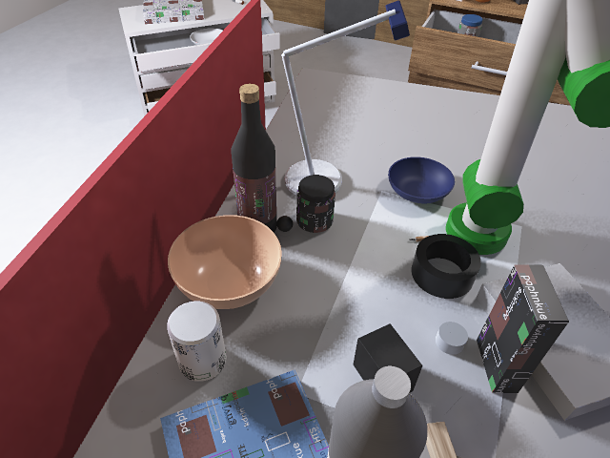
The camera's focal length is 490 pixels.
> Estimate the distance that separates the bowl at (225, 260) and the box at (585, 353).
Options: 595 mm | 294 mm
595 mm
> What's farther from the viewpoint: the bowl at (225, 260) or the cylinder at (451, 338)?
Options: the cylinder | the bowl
the bowl
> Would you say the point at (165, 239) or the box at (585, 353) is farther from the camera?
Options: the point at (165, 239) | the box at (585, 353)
the point at (165, 239)
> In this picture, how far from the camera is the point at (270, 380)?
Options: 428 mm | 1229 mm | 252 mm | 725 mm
725 mm
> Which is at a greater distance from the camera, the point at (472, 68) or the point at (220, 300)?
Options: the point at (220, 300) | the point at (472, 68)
the point at (472, 68)
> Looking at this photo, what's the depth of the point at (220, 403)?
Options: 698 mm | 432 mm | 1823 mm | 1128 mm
698 mm
